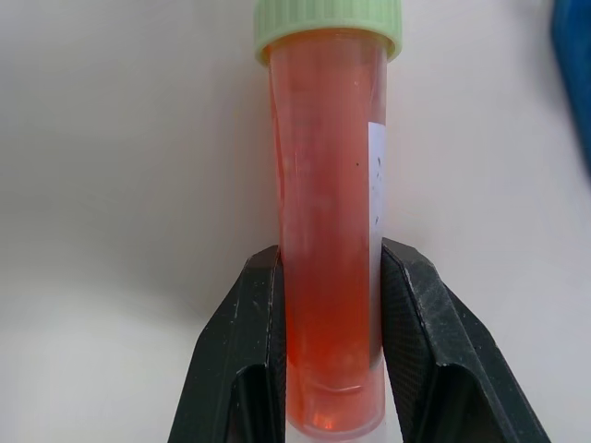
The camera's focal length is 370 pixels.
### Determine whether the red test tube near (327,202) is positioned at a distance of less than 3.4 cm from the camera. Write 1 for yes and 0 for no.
0

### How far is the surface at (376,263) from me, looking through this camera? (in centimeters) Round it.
8 cm

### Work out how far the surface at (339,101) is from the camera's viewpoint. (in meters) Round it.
0.07 m

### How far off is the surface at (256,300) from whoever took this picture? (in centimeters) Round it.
7 cm

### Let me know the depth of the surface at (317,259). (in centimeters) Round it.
8 cm

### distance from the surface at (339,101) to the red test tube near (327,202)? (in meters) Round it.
0.02 m

